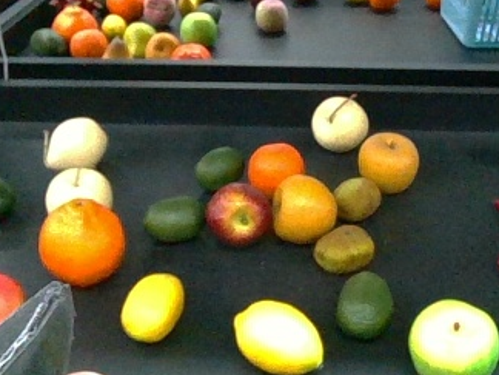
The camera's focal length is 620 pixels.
Give your best guess for how wide the lemon @ (279, 343) is. Give it in centimetres. Roughly is fine. Return JSON.

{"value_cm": 8}

What's the z-distance of the lemon @ (279, 343) from the camera? Give it in centimetres. Roughly is fine. Return JSON.

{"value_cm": 59}

Depth estimate for the green apple @ (455, 340), please. Give it in centimetres. Roughly is fine. Return JSON.

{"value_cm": 57}

For the log: distance between the green apple @ (455, 340) and the lemon @ (279, 343)? Give it in centimetres. Roughly is fine. Return JSON.

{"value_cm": 17}

